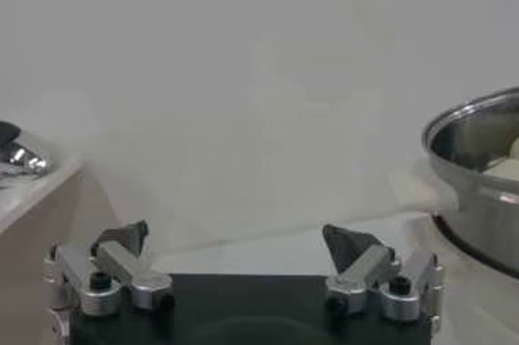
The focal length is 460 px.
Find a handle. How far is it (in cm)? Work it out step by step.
Location: (421, 192)
Endpoints: (395, 198), (444, 183)
Span in the image = √((444 - 395)² + (198 - 183)²) = 51 px
Real span ≈ 4.0 cm
Depth = focal length · real span / span in the image = 460 · 4.0 / 51 = 36.1 cm
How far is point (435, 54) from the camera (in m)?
0.685
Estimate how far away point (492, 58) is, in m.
0.678
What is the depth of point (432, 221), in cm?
40.8
